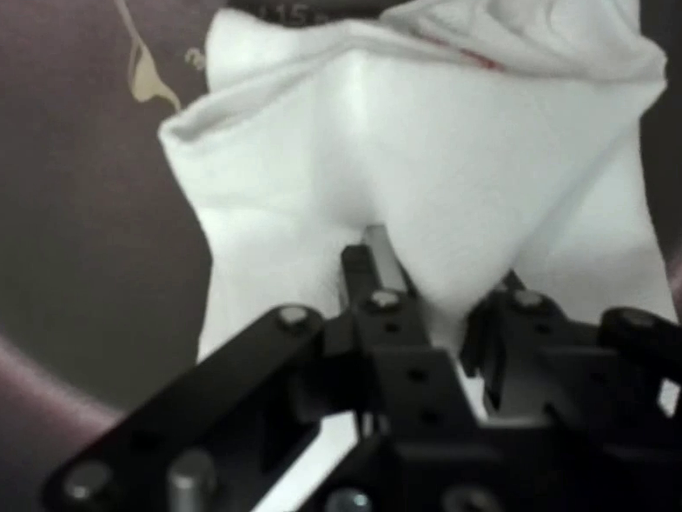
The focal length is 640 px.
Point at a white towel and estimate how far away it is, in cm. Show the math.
Position in the image: (433, 122)
Edges: (176, 177), (637, 119)
Size in the image = √((637 - 176)² + (177 - 119)²) = 465 px
True size ≈ 11.0 cm
Distance from the camera = focal length · true size / size in the image = 640 · 11.0 / 465 = 15.1 cm
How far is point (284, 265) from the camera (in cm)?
16.2
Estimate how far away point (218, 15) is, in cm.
15.3
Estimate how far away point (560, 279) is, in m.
0.158
